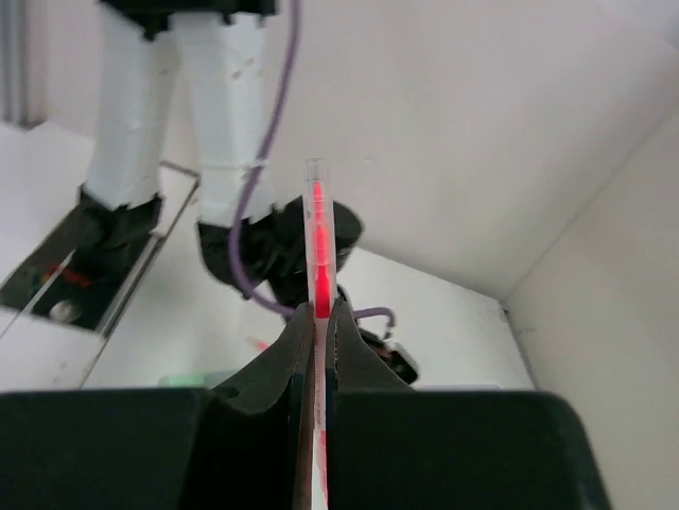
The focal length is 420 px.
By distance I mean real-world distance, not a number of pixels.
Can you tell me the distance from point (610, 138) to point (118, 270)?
0.850m

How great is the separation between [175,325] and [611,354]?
675 mm

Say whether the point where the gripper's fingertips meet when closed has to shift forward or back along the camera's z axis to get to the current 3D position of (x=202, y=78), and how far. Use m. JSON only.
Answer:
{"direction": "forward", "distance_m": 0.189}

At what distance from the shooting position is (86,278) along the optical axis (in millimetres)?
530

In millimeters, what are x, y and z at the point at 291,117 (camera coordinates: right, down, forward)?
(-88, -245, 730)

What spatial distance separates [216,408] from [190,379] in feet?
1.616

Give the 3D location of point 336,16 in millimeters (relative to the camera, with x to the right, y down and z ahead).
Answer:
(-7, -369, 636)

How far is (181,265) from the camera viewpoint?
24.66 inches

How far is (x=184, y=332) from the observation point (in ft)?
1.780

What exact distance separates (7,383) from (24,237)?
21.6 cm

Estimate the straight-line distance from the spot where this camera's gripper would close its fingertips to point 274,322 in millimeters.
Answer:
487

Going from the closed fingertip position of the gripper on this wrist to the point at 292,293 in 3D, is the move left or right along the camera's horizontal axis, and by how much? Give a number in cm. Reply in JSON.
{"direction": "left", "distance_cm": 4.1}

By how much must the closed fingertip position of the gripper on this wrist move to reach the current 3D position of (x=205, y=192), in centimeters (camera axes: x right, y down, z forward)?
(-12.0, -7.9, 23.7)

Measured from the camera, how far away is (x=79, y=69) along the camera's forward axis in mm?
684

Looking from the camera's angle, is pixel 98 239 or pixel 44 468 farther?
pixel 98 239

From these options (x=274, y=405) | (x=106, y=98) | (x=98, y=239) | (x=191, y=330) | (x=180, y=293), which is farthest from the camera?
(x=180, y=293)

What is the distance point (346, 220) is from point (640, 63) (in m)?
0.646

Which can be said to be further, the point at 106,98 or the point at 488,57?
the point at 488,57

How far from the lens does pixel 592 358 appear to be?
0.709 meters

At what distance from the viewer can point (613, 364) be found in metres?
0.668

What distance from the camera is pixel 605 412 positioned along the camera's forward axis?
2.144ft

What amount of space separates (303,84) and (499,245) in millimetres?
526

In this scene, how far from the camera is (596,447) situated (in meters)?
0.646

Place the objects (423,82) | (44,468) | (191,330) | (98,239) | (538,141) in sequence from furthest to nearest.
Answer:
(538,141)
(423,82)
(191,330)
(98,239)
(44,468)

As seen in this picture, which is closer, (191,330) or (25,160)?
(191,330)

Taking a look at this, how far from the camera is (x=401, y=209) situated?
0.846 metres

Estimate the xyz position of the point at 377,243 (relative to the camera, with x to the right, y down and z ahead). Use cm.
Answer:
(7.6, -3.0, 89.7)
